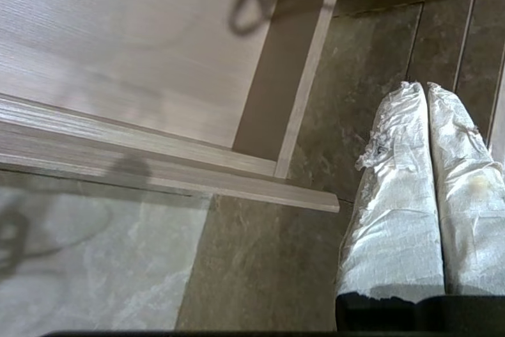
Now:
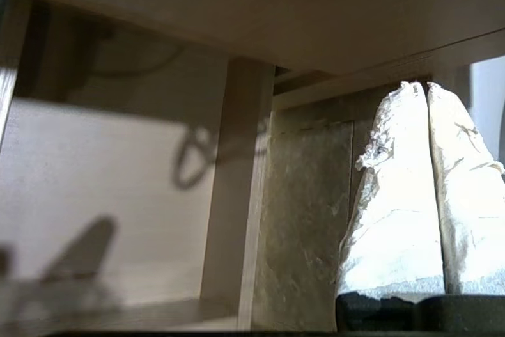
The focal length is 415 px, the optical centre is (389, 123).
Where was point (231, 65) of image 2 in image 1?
out of view
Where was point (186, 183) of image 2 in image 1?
[240, 29]
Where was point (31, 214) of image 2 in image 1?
[91, 4]
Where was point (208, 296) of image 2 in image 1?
[239, 147]
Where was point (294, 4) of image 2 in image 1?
out of view
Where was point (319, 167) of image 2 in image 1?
[373, 48]
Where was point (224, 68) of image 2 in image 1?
out of view
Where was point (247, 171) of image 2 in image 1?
[308, 26]
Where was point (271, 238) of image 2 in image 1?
[305, 117]
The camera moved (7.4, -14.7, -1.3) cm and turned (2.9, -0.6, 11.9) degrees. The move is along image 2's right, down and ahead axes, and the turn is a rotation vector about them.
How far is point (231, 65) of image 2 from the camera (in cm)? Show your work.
Match in image 1: out of view, so can't triangulate
Estimated depth ≈ 67.2 cm
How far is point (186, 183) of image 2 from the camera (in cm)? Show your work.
Match in image 1: (240, 29)
Lens distortion: small
Corrected for the turn = (240, 29) rotated by (-2.9, 0.6, -11.9) degrees = (232, 83)
Shift in y = 83 − 183 = -100 px
Pixels from centre = 83 − 123 = -40 px
Depth = (focal length × move down − pixels from centre × move ahead) ÷ shift = (415 × (-14.7) − (-40) × (-1.3)) ÷ (-100) = (-6100.5 − 52) ÷ (-100) = -6152.5 ÷ (-100) = 61.5 cm
